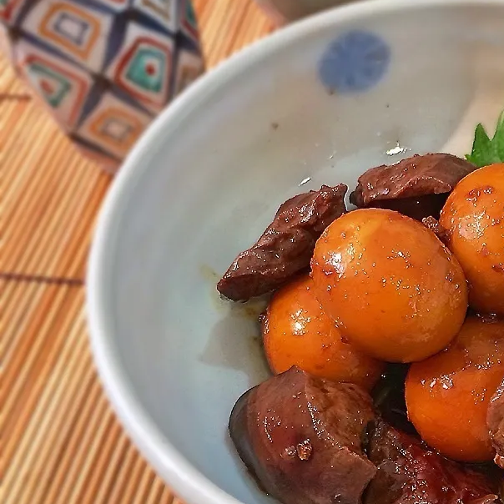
1. How much is the width of the round yellow-orange sphere at (390,284)?
1) 1.4 centimeters
2) 3.0 centimeters
2
2. what depth is the round yellow-orange sphere at (390,284) at
1) 44.8 centimeters
2) 21.7 centimeters
2
